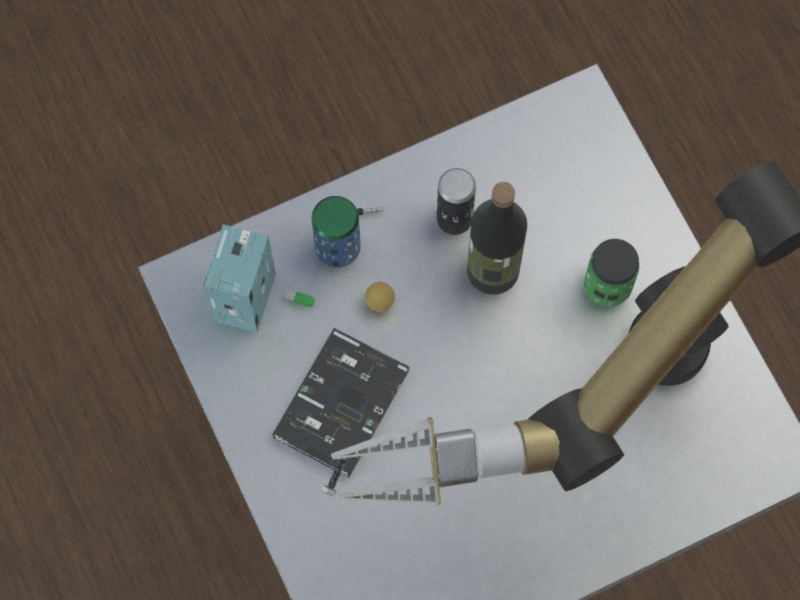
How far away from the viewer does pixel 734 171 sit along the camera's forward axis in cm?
363.5

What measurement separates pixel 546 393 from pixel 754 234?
50.3 centimetres

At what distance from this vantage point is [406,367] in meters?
2.682

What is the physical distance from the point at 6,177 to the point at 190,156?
352 mm

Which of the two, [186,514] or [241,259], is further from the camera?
[186,514]

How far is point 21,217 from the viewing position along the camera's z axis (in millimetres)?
3608

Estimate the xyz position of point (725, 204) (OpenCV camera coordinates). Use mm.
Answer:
(394, -116, 2309)

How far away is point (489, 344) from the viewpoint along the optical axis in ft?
8.893

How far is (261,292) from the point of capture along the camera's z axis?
2658mm

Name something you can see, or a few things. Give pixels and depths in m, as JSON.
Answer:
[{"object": "jar", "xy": [611, 272], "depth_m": 2.632}, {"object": "ball", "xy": [379, 296], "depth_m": 2.689}]

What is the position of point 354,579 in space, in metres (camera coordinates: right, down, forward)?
(-0.062, 0.382, 2.605)

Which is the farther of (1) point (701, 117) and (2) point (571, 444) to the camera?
(1) point (701, 117)

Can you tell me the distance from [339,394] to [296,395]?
0.060 m

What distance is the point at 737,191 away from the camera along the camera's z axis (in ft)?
7.519

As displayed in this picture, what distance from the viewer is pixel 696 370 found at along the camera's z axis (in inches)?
104.88

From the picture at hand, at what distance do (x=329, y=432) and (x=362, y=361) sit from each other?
113mm

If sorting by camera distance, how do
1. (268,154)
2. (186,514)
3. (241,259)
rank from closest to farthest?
(241,259) → (186,514) → (268,154)

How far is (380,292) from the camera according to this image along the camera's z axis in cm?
269.0
